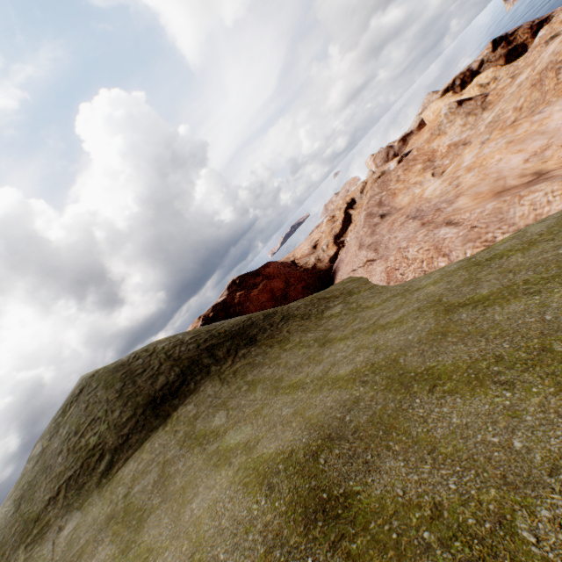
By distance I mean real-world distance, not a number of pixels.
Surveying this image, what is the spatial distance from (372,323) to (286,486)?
7.76 metres

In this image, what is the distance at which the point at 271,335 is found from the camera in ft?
56.5

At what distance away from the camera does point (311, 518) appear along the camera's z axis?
4.16m

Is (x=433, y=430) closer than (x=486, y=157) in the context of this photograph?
Yes

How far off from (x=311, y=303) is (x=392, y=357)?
12.9 m

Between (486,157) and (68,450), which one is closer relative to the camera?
(68,450)

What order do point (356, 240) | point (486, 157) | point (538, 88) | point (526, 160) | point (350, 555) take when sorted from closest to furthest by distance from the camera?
point (350, 555) < point (526, 160) < point (486, 157) < point (538, 88) < point (356, 240)

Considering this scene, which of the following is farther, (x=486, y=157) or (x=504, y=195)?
(x=486, y=157)

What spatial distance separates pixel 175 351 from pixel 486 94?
43787mm

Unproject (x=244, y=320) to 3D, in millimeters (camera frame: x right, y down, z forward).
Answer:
(-2685, 2879, 20703)

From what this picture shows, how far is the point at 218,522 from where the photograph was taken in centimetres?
521

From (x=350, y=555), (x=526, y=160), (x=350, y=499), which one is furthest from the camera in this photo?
(x=526, y=160)

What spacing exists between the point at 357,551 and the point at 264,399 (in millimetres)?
7700

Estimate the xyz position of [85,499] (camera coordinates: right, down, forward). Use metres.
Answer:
(-8.27, 9.23, 11.89)

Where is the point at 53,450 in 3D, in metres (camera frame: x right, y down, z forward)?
(-12.40, 9.20, 15.30)

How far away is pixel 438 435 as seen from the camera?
4566 millimetres

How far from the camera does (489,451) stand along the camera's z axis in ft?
12.3

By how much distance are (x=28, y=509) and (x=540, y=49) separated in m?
52.5

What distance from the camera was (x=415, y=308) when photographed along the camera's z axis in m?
9.74

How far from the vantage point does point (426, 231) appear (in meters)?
14.8

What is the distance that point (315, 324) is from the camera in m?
16.5

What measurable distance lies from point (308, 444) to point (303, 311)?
13.6m

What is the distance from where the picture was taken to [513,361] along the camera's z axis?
4.99m
